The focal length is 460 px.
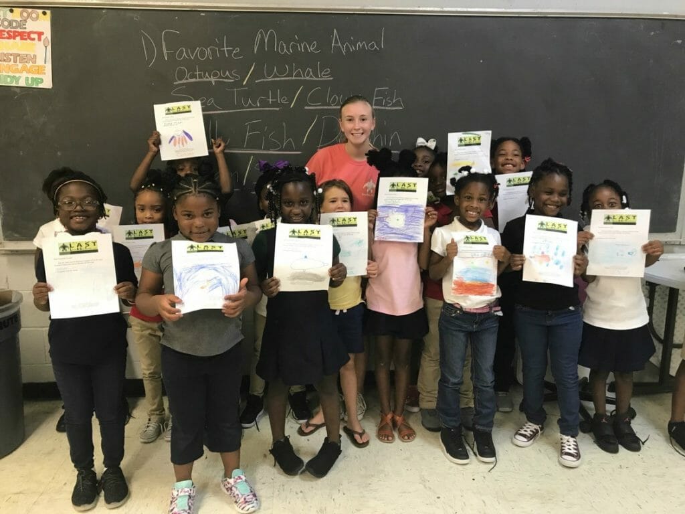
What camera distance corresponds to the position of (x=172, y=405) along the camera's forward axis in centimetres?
181

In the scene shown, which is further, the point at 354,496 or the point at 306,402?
the point at 306,402

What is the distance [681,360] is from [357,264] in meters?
1.99

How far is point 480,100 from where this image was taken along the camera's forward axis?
2.69 metres

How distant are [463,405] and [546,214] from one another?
3.76 feet

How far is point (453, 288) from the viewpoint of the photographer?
2.10 m

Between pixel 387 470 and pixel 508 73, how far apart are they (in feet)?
7.40

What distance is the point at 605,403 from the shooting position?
7.79ft

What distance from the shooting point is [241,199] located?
8.91 feet

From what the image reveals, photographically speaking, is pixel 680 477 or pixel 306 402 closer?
pixel 680 477

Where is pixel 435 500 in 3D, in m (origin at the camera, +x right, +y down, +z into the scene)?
(0.40, 1.05, 1.99)

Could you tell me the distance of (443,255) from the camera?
6.95ft

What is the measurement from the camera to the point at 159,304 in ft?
5.34

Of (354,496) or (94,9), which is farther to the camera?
(94,9)

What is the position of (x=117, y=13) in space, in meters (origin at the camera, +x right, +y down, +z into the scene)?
(-1.21, -1.31, 2.47)

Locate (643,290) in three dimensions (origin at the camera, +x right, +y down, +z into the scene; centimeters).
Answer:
(189, 21, 289)

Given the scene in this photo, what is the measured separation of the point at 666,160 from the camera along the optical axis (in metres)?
2.82

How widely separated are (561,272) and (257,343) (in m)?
1.59

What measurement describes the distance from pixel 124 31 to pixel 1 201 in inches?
46.4

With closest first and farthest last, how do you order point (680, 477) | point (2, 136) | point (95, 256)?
1. point (95, 256)
2. point (680, 477)
3. point (2, 136)

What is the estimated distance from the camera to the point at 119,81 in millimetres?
2533

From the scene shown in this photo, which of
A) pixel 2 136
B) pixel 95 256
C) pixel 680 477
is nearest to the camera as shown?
pixel 95 256

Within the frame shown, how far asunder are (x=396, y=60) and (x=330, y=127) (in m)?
0.53
